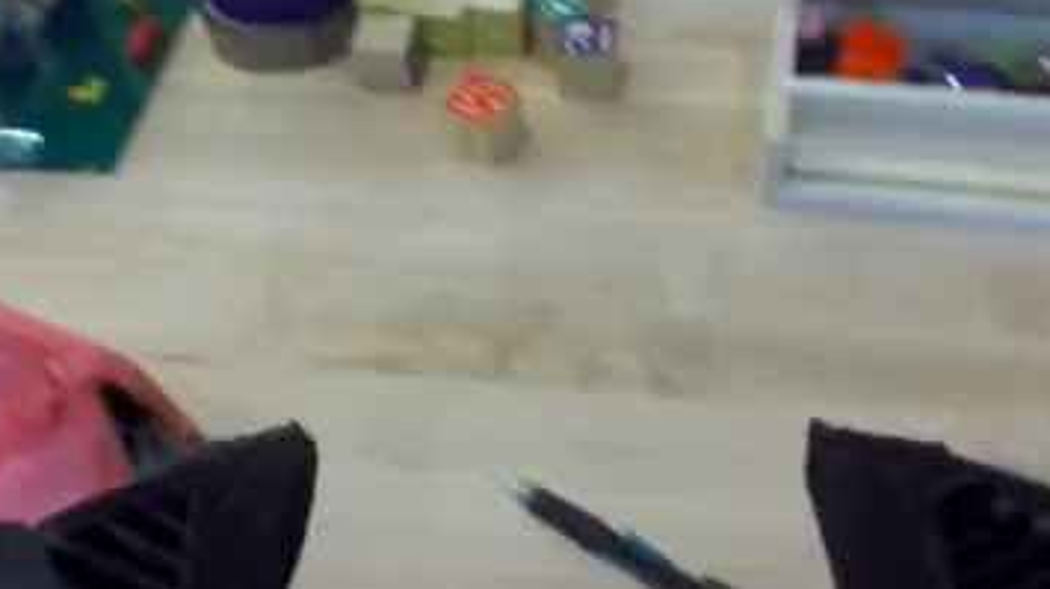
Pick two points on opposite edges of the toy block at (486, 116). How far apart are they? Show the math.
Physical size ≈ 4.2 cm
Edges: (486, 75), (486, 161)
Size in the image = 161 − 75 = 86 px
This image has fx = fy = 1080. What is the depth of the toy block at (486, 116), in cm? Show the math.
Distance = focal length × physical size / size in the image = 1080 × 4.2 / 86 = 52.7 cm
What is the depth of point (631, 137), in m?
0.554
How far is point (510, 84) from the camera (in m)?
0.583
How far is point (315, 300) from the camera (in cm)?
50.6
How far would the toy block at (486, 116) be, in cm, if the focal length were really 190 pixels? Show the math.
Distance = focal length × physical size / size in the image = 190 × 4.2 / 86 = 9.3 cm
